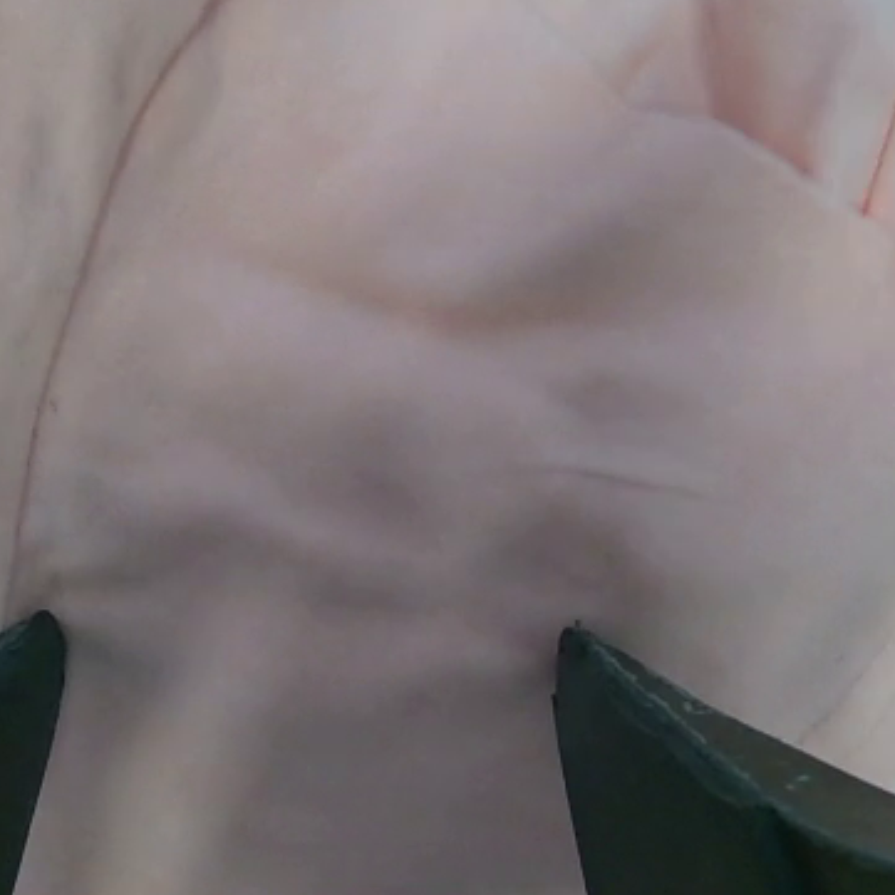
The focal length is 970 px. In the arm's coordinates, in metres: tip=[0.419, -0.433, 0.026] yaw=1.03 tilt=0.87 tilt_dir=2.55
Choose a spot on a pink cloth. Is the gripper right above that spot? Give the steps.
Pink cloth: at (521, 283)
Going straight down, the gripper lands at: (305, 647)
Gap right in the picture ≈ 0.032 m
Gap up in the picture ≈ 0.054 m
Picture right, in the arm's axes = (cos(yaw), sin(yaw)) = (cos(1.03), sin(1.03)) = (0.515, 0.857)
Picture up, in the arm's axes = (-sin(yaw), cos(yaw)) = (-0.857, 0.515)
Move = gap right × picture right + gap up × picture up = 0.032 × (0.515, 0.857) + 0.054 × (-0.857, 0.515) = (-0.030, 0.055) m
New position = tip + move = (0.419, -0.433) + (-0.030, 0.055) = (0.389, -0.378) m
Length of the move = √((-0.030)² + 0.055²) = 0.063 m
Lined up (within 0.02 m)? 0.063 ≥ 0.02, so no
